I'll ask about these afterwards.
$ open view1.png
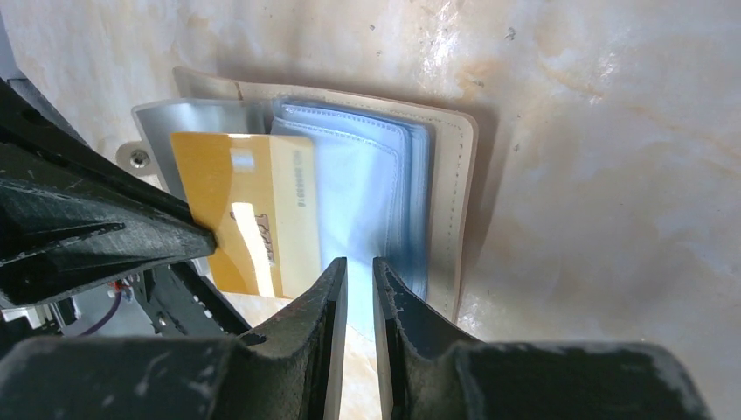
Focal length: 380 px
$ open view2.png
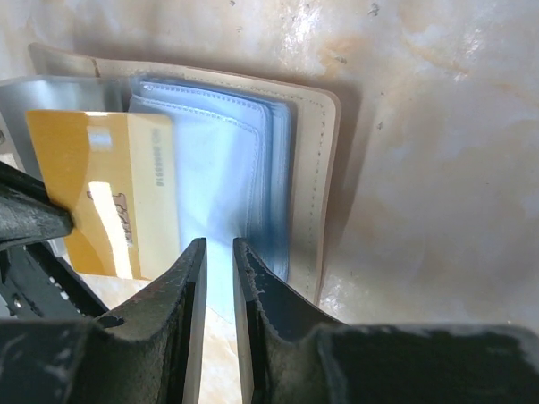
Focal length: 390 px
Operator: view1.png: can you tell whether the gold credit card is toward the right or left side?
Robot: left
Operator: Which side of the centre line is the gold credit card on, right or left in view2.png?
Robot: left
